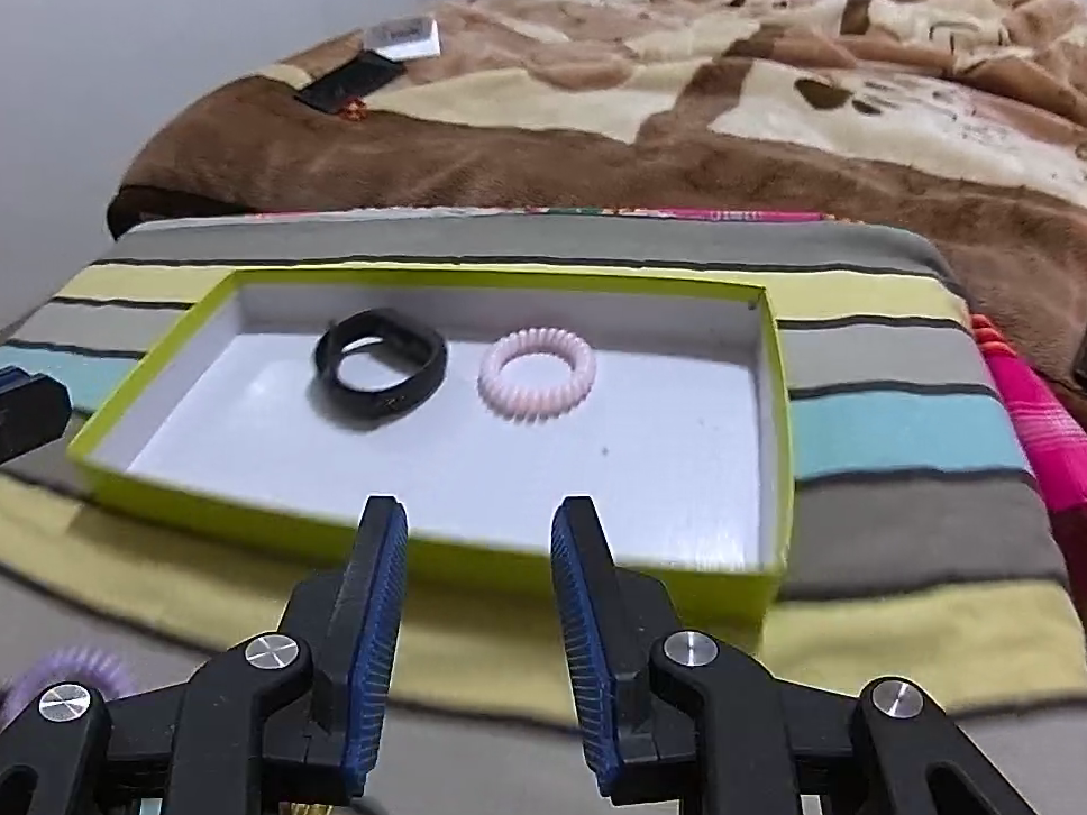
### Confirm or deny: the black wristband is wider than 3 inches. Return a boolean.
False

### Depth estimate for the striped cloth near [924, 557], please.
7.7 inches.

